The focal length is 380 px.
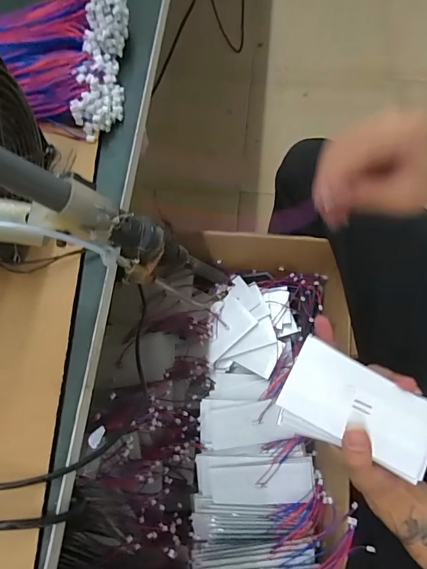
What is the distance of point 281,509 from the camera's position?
19.85 inches

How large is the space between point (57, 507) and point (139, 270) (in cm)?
16.8

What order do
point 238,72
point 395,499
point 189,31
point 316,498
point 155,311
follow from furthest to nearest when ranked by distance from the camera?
1. point 238,72
2. point 189,31
3. point 155,311
4. point 316,498
5. point 395,499

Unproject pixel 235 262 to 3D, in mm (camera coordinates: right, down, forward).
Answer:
(36, -33, 645)

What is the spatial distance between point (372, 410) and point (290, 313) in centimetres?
32.0

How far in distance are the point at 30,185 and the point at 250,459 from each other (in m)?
0.48

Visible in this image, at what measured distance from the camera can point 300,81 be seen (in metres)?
1.40

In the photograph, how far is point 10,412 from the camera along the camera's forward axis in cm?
25.6

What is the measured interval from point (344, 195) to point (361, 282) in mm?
259

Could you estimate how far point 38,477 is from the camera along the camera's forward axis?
23.2 centimetres

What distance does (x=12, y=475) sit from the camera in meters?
0.24

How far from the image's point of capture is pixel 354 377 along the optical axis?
1.065ft

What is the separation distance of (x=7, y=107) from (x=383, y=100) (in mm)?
1468

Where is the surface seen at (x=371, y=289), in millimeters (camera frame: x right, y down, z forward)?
(213, 11, 516)

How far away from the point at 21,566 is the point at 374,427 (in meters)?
0.28

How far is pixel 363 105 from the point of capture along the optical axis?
4.663 feet

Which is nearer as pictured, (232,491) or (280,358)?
(232,491)

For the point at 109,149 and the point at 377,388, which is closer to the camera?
the point at 377,388

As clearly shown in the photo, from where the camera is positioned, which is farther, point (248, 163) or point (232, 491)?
point (248, 163)

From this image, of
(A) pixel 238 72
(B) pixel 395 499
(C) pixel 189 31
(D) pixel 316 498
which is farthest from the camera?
(A) pixel 238 72

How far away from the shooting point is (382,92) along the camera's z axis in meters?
1.41

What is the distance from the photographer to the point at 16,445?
24.6cm

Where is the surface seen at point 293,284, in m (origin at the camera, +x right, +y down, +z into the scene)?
(0.136, 0.004, 0.654)
